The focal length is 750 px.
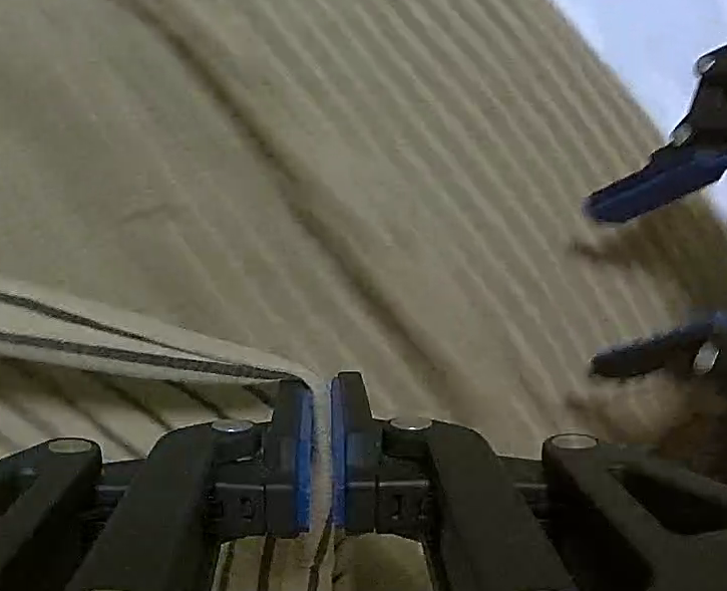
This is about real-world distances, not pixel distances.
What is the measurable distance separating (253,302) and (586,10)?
0.237 m

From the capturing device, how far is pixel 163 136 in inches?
10.96

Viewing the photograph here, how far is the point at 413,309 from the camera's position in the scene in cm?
28.4

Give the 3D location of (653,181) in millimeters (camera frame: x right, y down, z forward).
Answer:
(116, -43, 279)

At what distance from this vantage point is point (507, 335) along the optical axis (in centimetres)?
29.3

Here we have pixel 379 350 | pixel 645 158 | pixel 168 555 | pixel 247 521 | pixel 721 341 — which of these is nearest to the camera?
pixel 168 555

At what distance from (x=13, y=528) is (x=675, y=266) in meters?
0.317

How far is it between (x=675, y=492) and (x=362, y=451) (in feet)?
0.145

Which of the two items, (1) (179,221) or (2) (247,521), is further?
(1) (179,221)

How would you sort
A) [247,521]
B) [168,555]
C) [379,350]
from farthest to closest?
[379,350] → [247,521] → [168,555]

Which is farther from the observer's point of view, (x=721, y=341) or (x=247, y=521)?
(x=721, y=341)

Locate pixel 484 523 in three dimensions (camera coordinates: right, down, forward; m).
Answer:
(0.013, 0.025, 0.078)

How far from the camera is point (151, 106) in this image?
280 millimetres

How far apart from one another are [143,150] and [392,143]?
100 millimetres

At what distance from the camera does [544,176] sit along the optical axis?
31.6cm

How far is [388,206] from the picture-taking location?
0.293 m

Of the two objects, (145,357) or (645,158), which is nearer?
(145,357)

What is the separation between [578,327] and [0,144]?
246 millimetres

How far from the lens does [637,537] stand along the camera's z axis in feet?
0.235

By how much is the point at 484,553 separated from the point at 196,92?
25.2 cm

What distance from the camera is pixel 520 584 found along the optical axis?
6.7 centimetres

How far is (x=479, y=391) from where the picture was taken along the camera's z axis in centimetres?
28.3

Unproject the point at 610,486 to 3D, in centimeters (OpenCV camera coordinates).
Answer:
(2.9, 2.3, 8.3)
